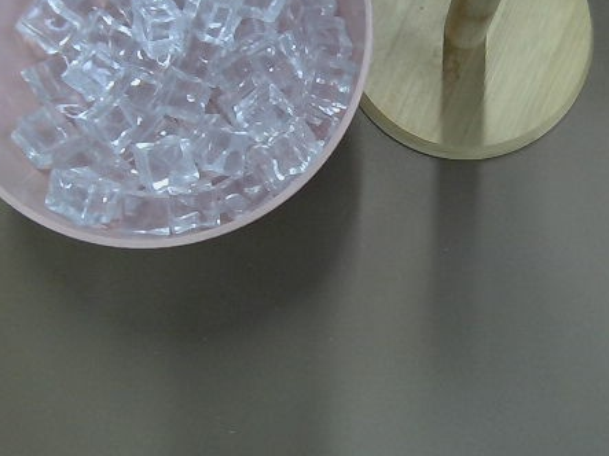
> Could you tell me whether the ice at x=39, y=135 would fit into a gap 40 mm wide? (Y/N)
Y
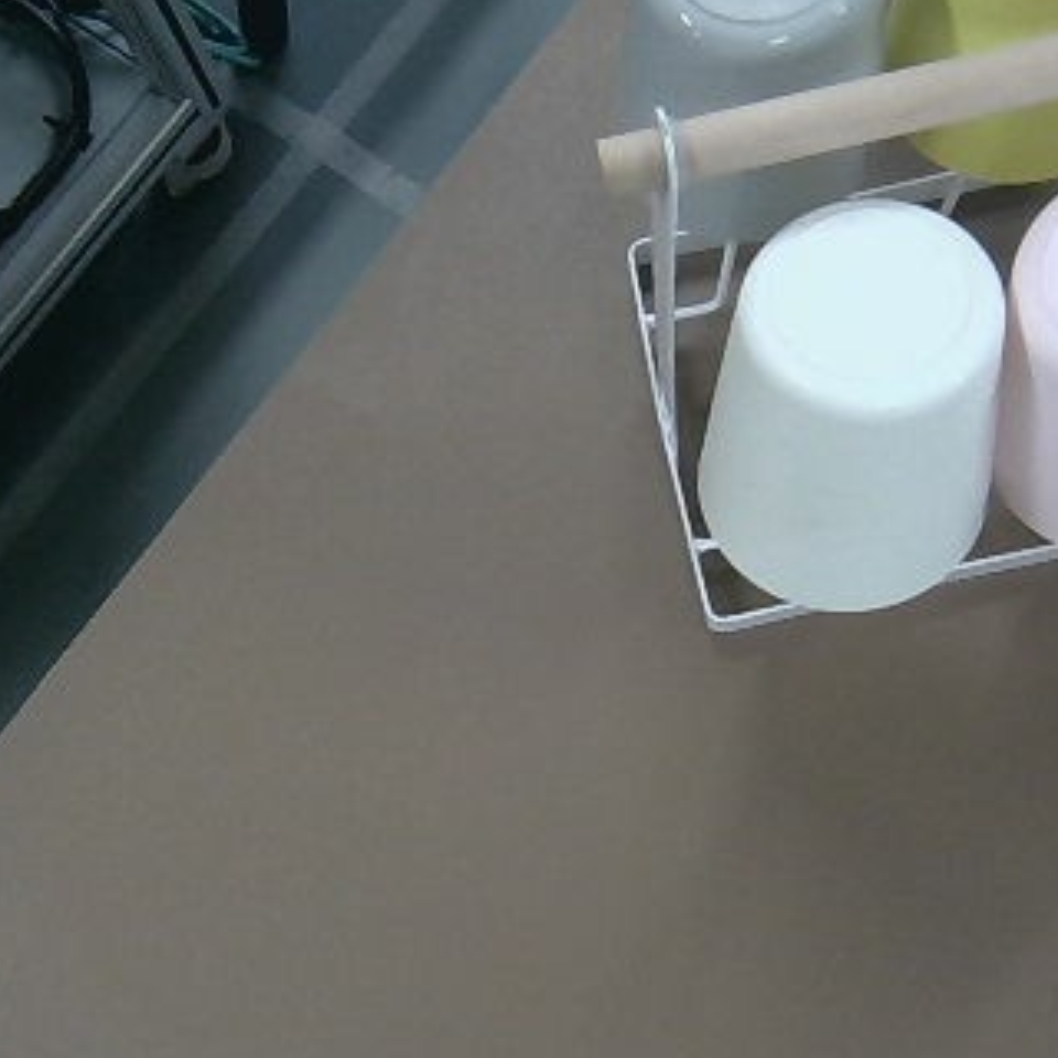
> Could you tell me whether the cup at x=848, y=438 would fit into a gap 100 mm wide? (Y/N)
Y
